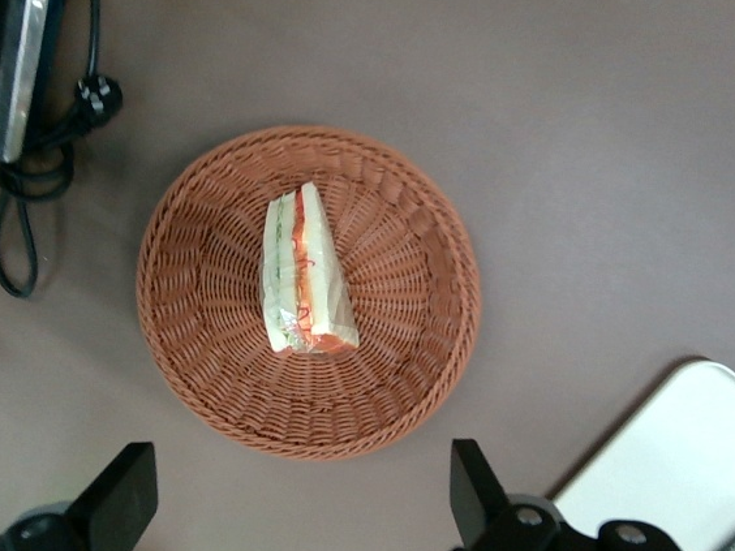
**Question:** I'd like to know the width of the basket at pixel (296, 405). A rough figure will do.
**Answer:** approx. 29 centimeters

